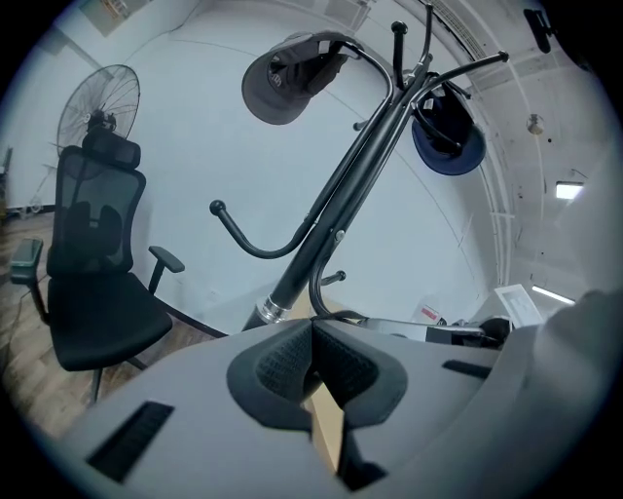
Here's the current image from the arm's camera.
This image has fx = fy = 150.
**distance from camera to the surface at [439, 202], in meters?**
1.399 m

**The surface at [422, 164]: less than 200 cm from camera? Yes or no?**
Yes

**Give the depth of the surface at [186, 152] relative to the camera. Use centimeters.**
73.0 cm

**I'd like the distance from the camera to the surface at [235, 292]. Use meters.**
1.010 m

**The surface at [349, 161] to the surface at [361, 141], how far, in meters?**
0.039 m

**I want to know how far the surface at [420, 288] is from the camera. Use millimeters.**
1559 mm

